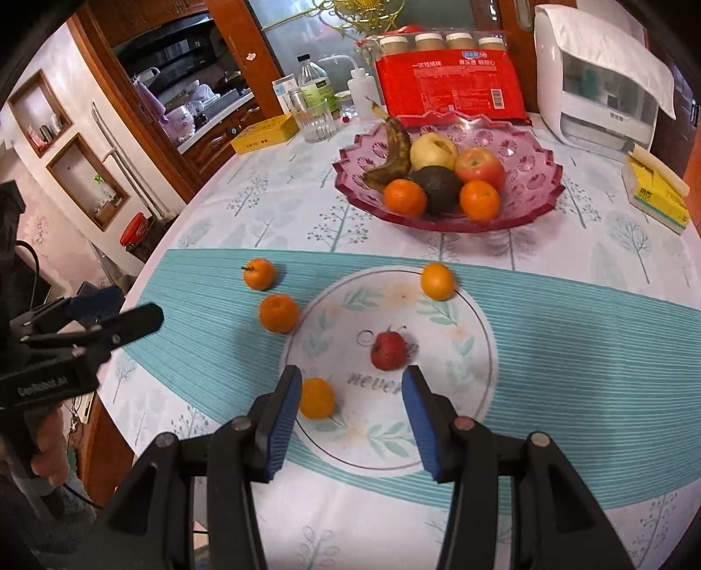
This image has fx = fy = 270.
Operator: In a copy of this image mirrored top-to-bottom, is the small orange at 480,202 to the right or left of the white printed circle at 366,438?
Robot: Right
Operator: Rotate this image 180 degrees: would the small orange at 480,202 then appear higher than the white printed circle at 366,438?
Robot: No
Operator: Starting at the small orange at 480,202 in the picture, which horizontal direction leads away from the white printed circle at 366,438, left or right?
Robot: Right
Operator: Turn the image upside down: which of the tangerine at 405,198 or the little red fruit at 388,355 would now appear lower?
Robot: The tangerine
